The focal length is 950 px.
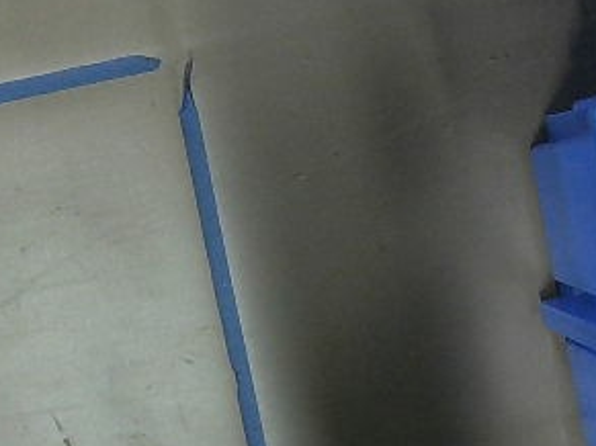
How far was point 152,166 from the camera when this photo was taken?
49.4cm

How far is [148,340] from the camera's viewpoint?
50.3 cm

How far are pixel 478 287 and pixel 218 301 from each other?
0.454 ft

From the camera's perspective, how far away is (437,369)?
51.0cm

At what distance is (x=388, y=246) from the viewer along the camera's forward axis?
1.650 ft

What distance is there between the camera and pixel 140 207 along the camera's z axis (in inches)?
19.53

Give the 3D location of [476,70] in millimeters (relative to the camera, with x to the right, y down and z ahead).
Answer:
(91, -78, 496)

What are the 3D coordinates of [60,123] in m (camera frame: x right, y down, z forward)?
(-0.124, -0.052, 0.491)

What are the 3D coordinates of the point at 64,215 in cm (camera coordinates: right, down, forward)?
(-12.3, -0.4, 49.5)

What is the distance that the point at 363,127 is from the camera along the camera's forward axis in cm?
49.7

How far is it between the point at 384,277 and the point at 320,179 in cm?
6.2

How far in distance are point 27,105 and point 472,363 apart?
0.27 meters

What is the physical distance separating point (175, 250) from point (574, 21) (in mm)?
237

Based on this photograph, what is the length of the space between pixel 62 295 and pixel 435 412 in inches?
8.27

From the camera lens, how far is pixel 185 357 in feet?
1.65

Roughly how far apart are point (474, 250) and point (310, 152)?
0.10 meters

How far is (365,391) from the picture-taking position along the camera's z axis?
509 millimetres

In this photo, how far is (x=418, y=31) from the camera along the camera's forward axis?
49.4cm
